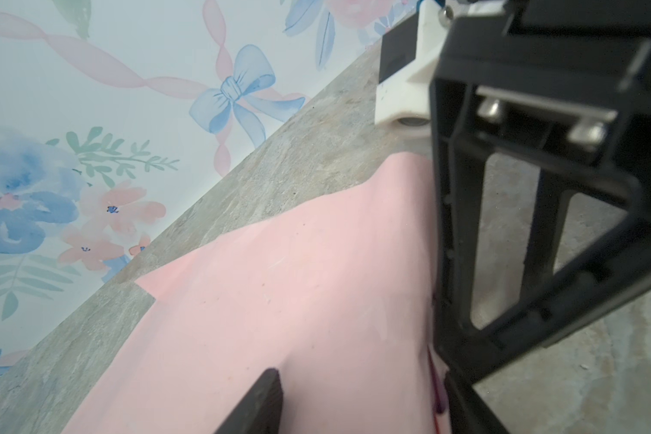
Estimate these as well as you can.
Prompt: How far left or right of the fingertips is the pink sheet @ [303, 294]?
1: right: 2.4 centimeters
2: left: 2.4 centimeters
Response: 2

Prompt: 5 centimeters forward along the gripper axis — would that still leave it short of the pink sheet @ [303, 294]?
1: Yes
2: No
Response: 2

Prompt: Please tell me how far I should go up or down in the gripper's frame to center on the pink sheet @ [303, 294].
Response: Up: 1.3 centimeters

